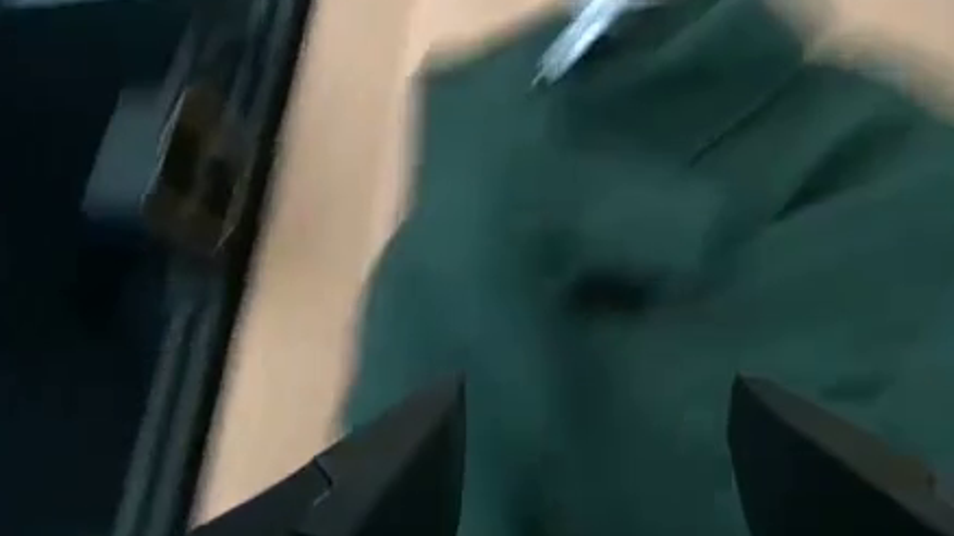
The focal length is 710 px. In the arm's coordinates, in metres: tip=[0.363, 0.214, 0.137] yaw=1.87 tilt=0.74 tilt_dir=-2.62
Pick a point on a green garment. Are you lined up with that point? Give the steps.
Green garment: at (584, 290)
Spot straight below the gripper: (647, 483)
Offset right in the picture ~ -0.019 m
Offset up in the picture ~ 0.065 m
Picture right, in the arm's axes = (cos(yaw), sin(yaw)) = (cos(1.87), sin(1.87)) = (-0.295, 0.956)
Picture up, in the arm's axes = (-sin(yaw), cos(yaw)) = (-0.956, -0.295)
Move = offset right * picture right + offset up * picture up = -0.019 * (-0.295, 0.956) + 0.065 * (-0.956, -0.295) = (-0.057, -0.037) m
Goal = tip + move = (0.363, 0.214) + (-0.057, -0.037) = (0.306, 0.177) m
Distance to move = sqrt((-0.057)**2 + (-0.037)**2) = 0.068 m
Lined up (within 0.02 m)? 0.068 >= 0.02, so no
